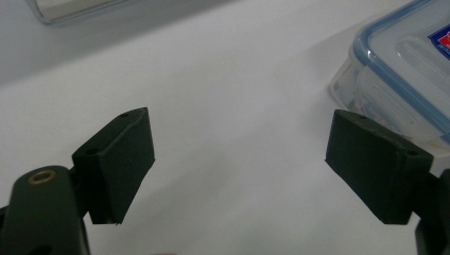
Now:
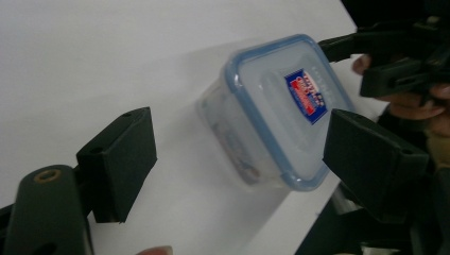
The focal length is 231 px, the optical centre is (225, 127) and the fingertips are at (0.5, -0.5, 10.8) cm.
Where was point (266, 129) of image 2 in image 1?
[412, 92]
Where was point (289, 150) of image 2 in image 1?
[449, 109]
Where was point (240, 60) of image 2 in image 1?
[368, 33]
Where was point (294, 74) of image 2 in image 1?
[441, 31]
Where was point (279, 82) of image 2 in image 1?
[422, 43]
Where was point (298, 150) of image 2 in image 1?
out of view
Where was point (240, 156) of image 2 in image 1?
[384, 129]
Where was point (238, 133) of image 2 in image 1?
[378, 103]
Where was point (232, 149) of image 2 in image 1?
[374, 121]
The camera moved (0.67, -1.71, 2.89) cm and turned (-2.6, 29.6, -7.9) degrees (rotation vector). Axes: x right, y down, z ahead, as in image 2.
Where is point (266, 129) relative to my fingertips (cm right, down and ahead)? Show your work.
Same point in image 1: (412, 92)
Lens distortion: small
Corrected for the turn = (412, 92) rotated by (2.6, -29.6, 7.9) degrees = (267, 103)
Disparity in y = 103 - 129 = -26 px
Pixels from centre = 103 - 127 = -24 px
Depth = (focal length × move down - pixels from centre × move ahead) / disparity = (231 × (-1.71) - (-24) × 2.89) / (-26) = (-395.01 - (-69.36)) / (-26) = -325.65 / (-26) = 12.5 cm
Right of the camera = (x - centre x) × depth / focal length = (266 - 225) × 12.5 / 231 = 2.2 cm
Down from the camera = (y - centre y) × depth / focal length = (129 - 127) × 12.5 / 231 = 0.1 cm
From the fingertips = (right, down, depth) - fingertips = (2.2, 0.1, 12.5) - (0.5, -0.5, 10.8) = (1.7, 0.6, 1.7) cm
Would the fingertips close on that exact spot? maybe
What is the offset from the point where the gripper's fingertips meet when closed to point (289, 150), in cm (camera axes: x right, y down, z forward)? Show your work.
Same point in image 1: (449, 109)
Lens distortion: small
Corrected for the turn = (449, 109) rotated by (2.6, -29.6, 7.9) degrees = (286, 120)
Disparity in y = 120 - 150 = -30 px
Pixels from centre = 120 - 127 = -7 px
Depth = (focal length × move down - pixels from centre × move ahead) / disparity = (231 × (-1.71) - (-7) × 2.89) / (-30) = (-395.01 - (-20.23)) / (-30) = -374.78 / (-30) = 12.5 cm
Right of the camera = (x - centre x) × depth / focal length = (289 - 225) × 12.5 / 231 = 3.5 cm
Down from the camera = (y - centre y) × depth / focal length = (150 - 127) × 12.5 / 231 = 1.2 cm
From the fingertips = (right, down, depth) - fingertips = (3.5, 1.2, 12.5) - (0.5, -0.5, 10.8) = (3.0, 1.7, 1.7) cm
Would the fingertips close on that exact spot? no
